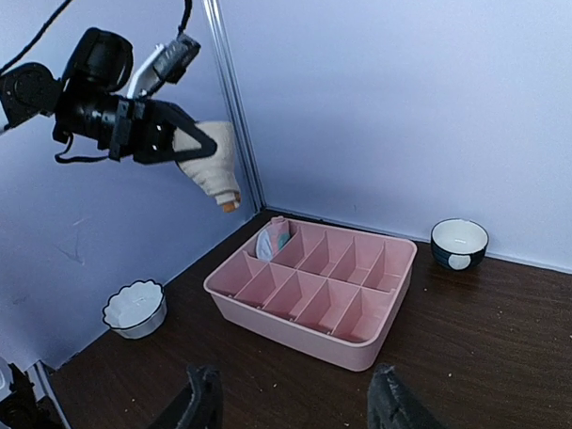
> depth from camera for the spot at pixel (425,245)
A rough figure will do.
63 centimetres
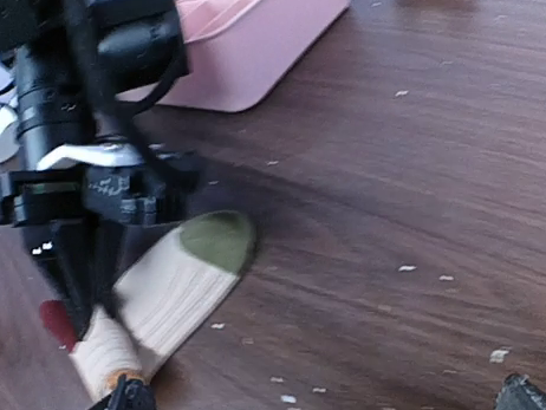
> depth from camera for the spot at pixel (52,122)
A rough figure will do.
22 centimetres
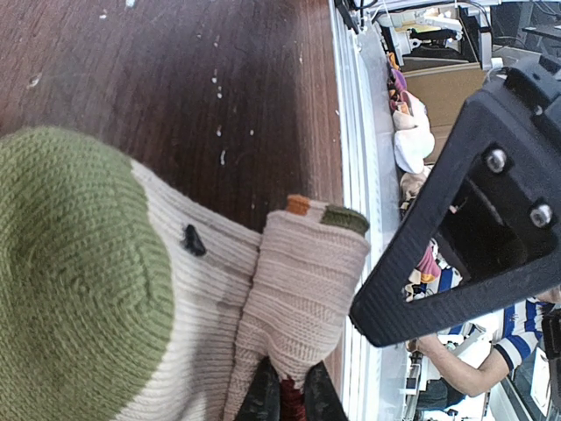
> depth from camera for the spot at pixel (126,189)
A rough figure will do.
6 centimetres
